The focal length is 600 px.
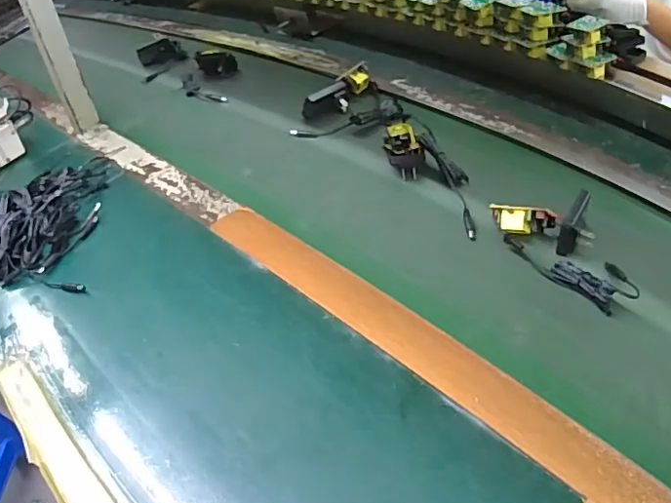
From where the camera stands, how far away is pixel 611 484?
382mm

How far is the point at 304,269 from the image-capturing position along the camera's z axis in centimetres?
60.1

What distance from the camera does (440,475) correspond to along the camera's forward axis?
416 mm

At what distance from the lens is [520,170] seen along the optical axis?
67.4cm

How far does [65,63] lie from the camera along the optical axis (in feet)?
2.85

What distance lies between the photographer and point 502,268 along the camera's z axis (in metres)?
0.56

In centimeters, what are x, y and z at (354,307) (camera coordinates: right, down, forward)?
(1.7, 5.2, 55.4)

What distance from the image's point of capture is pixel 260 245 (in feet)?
2.09

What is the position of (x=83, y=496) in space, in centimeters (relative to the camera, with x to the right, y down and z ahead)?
(-20.6, 19.6, 42.9)

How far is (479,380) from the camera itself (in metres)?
0.47

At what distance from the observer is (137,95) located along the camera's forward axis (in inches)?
40.14

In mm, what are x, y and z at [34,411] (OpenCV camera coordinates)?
(-283, 144, 500)
